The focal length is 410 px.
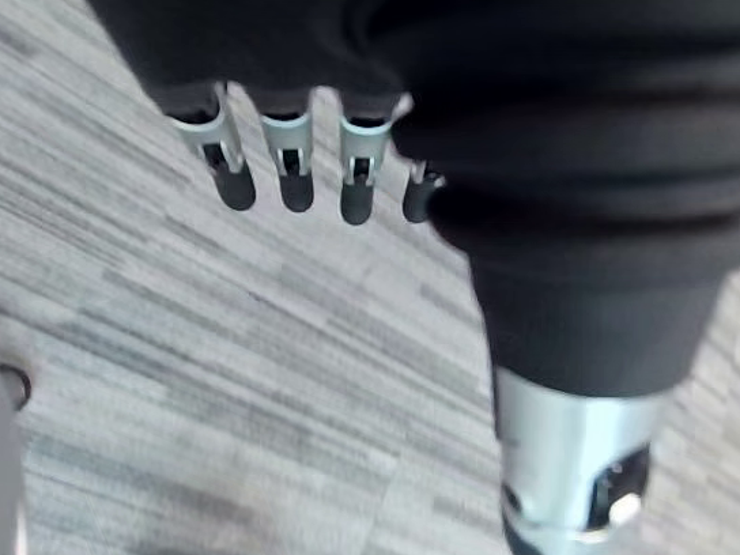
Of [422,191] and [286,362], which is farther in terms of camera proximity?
[286,362]

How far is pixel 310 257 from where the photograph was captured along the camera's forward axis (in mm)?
669

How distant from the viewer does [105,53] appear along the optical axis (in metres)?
0.580

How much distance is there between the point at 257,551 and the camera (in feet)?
1.858

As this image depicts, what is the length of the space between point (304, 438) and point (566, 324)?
1.914 feet

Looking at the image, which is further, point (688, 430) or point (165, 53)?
point (688, 430)

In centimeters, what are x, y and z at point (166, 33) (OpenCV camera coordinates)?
(-4.6, -5.6, 9.5)

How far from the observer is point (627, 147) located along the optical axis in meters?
0.083

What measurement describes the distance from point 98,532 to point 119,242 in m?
0.371

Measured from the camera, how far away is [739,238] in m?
0.091

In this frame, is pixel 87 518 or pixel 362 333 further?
pixel 362 333

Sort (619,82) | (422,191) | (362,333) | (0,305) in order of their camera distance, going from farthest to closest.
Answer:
(362,333) → (0,305) → (422,191) → (619,82)

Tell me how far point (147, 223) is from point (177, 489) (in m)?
0.365

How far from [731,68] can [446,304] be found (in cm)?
69.9

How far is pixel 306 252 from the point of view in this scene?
66.8 cm

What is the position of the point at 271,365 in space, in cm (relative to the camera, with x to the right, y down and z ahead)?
(-14.9, 13.3, 61.3)

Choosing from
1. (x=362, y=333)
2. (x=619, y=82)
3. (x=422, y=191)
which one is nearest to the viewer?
(x=619, y=82)

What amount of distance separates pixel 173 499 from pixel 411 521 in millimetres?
375

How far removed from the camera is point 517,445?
0.134m

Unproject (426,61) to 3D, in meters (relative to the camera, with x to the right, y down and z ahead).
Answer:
(0.011, -0.042, 0.083)

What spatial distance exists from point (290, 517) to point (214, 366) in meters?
0.250

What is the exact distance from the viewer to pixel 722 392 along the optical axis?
113.3cm

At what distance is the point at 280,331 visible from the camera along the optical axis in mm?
628
